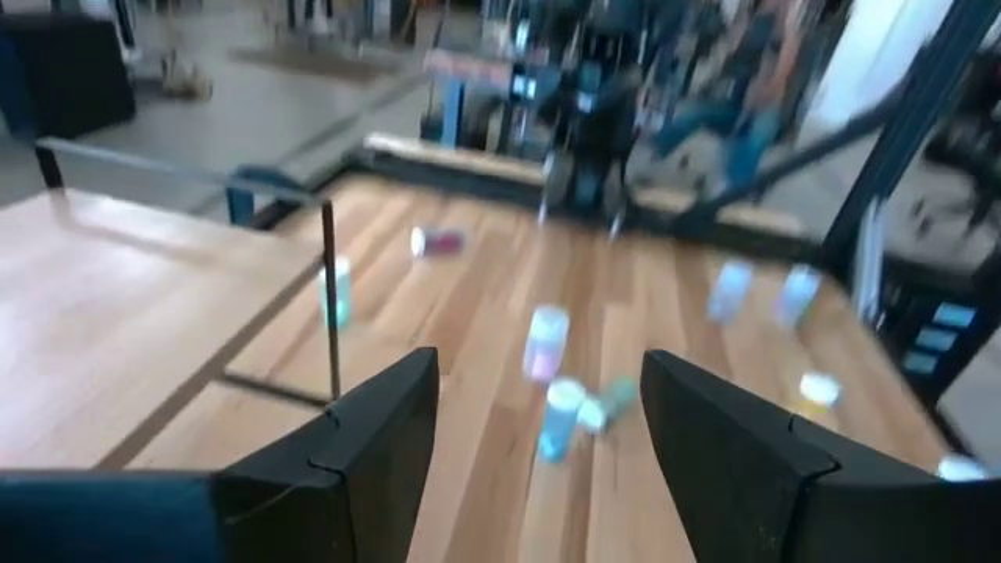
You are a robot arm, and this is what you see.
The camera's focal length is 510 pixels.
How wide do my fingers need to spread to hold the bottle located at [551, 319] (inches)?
1.3 in
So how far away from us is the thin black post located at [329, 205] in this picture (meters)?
0.308 m
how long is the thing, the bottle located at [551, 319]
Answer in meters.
0.069 m
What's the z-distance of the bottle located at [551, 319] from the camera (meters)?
0.436 m
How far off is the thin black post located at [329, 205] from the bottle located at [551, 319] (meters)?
0.210 m
